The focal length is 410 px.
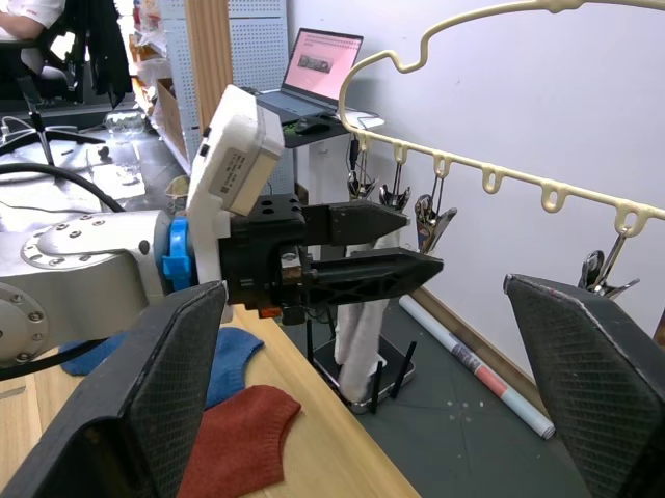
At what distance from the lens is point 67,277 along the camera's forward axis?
170mm

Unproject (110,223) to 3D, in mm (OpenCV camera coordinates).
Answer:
(-105, -11, 193)

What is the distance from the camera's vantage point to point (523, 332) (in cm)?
9.9

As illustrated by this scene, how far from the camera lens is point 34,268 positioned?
17.0 centimetres

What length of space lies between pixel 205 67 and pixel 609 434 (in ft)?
1.744

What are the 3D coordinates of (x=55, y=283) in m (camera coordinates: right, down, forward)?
(-0.117, 0.016, 0.171)

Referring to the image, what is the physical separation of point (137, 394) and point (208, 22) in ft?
1.665

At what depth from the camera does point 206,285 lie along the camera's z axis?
0.097m

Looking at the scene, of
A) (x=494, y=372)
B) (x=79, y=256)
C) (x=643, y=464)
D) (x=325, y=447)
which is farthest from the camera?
(x=494, y=372)

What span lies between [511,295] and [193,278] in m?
0.143

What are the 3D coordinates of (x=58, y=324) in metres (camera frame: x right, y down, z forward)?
(-0.123, 0.035, 0.181)

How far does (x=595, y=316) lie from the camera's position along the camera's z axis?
7.3 centimetres

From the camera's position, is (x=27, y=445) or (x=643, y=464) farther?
(x=27, y=445)

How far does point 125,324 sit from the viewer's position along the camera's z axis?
0.190 metres

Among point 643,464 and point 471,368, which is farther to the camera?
point 471,368

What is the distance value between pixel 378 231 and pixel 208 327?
156 millimetres

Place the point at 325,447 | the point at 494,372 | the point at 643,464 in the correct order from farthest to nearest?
the point at 494,372 > the point at 325,447 > the point at 643,464

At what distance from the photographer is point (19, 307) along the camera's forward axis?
171 millimetres

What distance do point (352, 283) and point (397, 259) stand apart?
0.084ft

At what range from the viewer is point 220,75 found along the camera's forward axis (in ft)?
1.634

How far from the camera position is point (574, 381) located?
77 millimetres

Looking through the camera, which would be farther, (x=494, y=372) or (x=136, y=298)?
(x=494, y=372)
